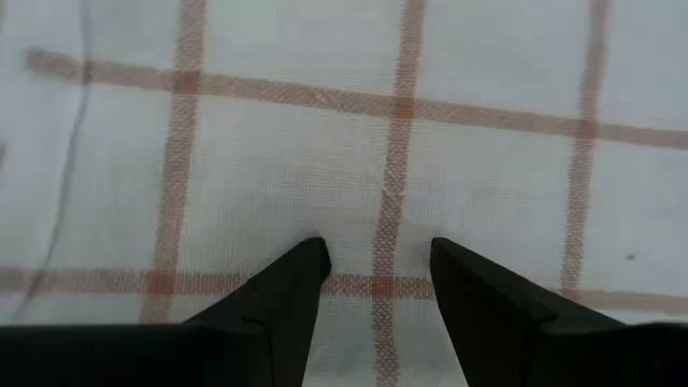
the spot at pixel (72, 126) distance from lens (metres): 0.098
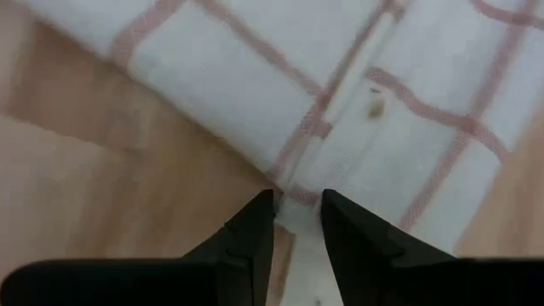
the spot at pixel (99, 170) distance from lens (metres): 0.101
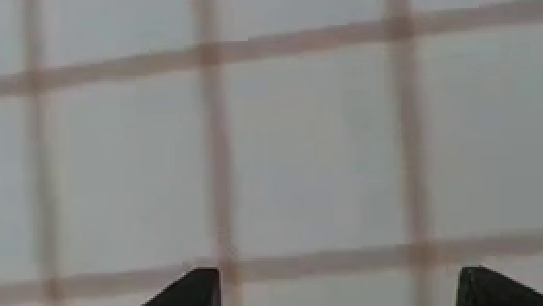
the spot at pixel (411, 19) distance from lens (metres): 0.197
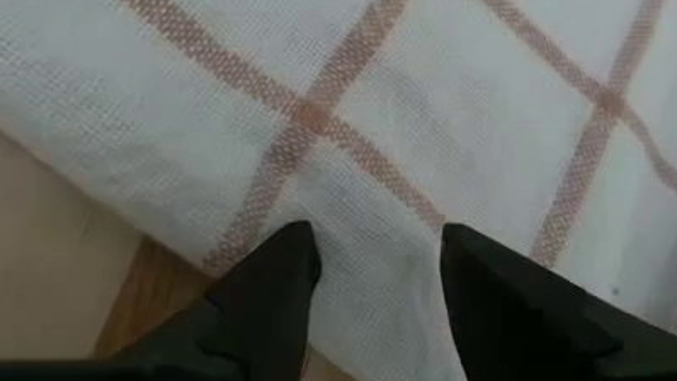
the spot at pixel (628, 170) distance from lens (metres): 0.146
